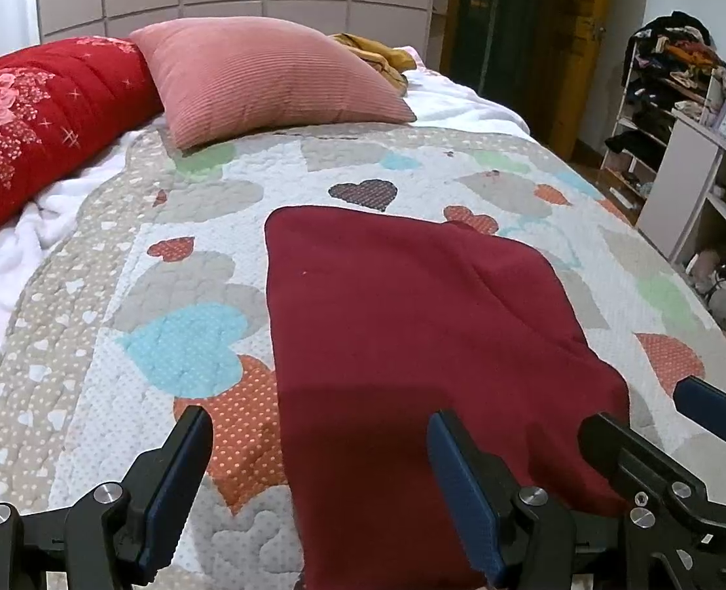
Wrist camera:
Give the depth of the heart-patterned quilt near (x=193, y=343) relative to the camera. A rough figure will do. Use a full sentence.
Relative to the camera, the heart-patterned quilt near (x=193, y=343) sits at a depth of 25 centimeters.
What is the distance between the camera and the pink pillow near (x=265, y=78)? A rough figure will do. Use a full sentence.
Looking through the camera, the pink pillow near (x=265, y=78) is about 46 centimeters away.
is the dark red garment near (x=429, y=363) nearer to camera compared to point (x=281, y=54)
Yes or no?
Yes.
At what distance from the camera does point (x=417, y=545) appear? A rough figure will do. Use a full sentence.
The depth of point (x=417, y=545) is 14 centimeters.
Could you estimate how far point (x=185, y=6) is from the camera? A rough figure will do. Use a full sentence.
The z-distance from the camera to point (x=185, y=6) is 147 centimeters.
